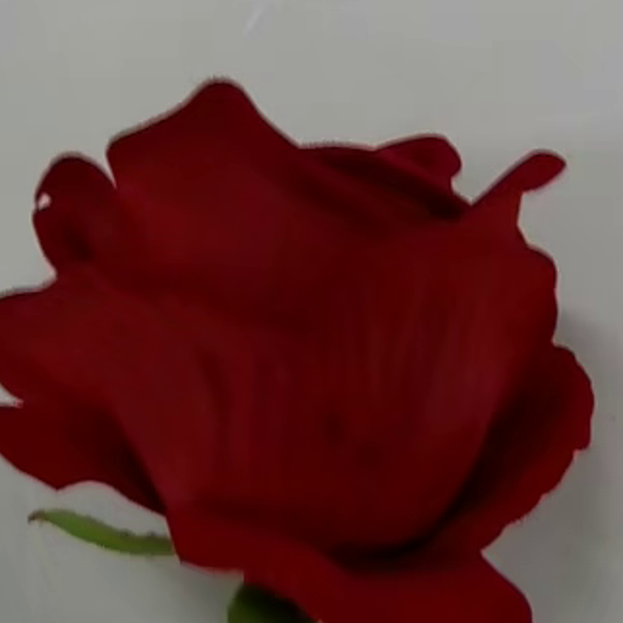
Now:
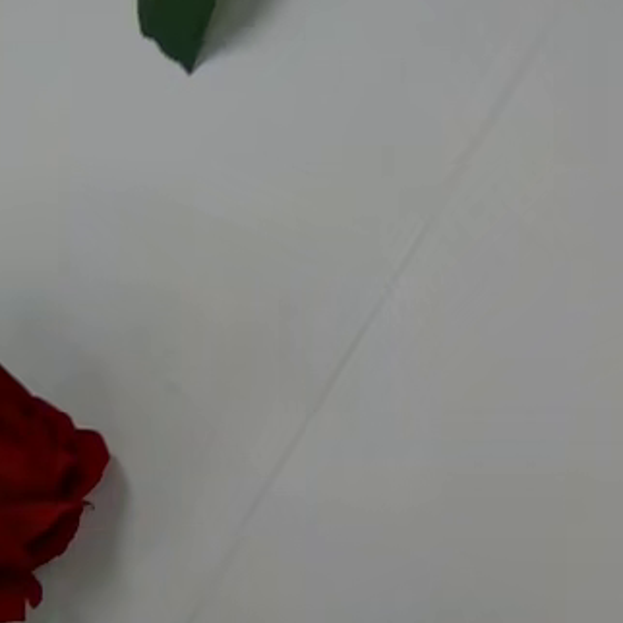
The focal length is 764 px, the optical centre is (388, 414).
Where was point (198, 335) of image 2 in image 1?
out of view
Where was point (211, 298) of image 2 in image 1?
out of view
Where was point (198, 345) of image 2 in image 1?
out of view
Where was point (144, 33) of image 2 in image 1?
out of view
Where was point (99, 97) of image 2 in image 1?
out of view
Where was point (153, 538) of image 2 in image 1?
out of view
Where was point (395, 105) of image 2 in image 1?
out of view
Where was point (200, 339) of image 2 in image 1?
out of view
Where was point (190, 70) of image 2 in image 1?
out of view
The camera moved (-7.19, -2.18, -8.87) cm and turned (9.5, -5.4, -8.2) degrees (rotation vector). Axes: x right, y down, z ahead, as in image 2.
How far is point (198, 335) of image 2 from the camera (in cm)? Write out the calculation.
Match in image 1: out of view, so can't triangulate
Depth by eye ≈ 31.2 cm
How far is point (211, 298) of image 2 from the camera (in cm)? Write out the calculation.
Match in image 1: out of view, so can't triangulate
Depth by eye ≈ 31.6 cm
